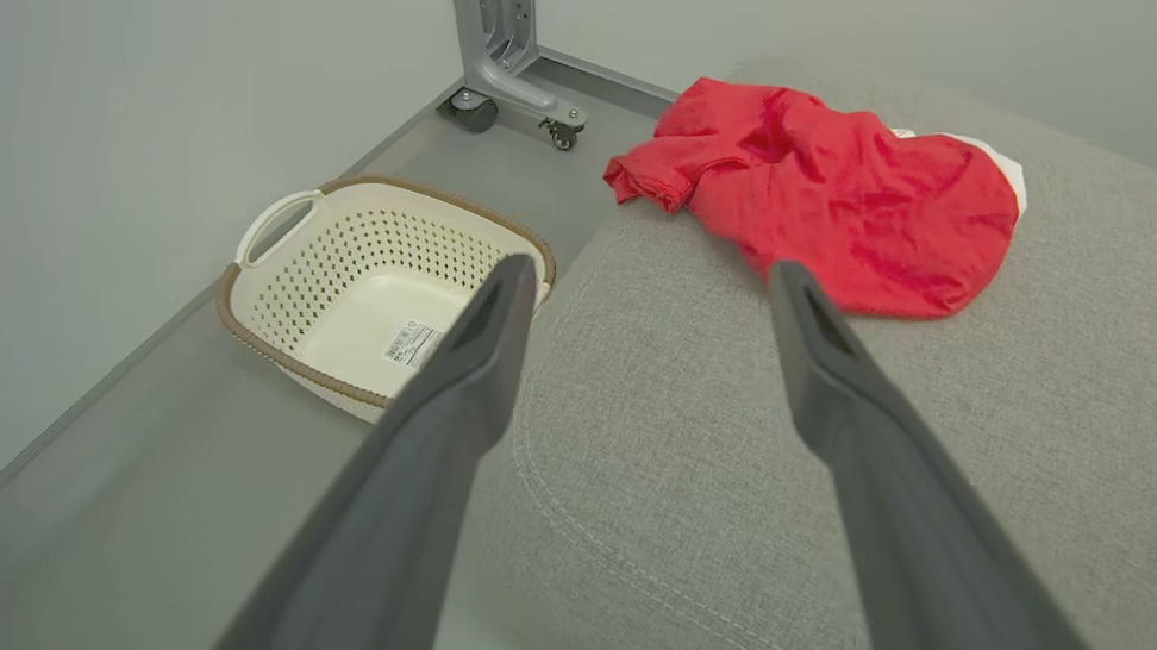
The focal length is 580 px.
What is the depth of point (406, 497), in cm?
6.5
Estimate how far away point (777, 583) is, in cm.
25.9
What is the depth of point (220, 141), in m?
0.547
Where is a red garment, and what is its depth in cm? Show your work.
Position in the image: (873, 204)
Opposite edges: (639, 145), (1004, 255)
Apparent size = sqrt((1004 - 639)**2 + (255 - 145)**2) = 381 px
Actual size ~ 23.6 cm
Distance from the camera = focal length * actual size / apparent size = 580 * 23.6 / 381 = 35.9 cm
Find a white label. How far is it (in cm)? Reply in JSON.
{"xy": [407, 344], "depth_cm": 63.8}
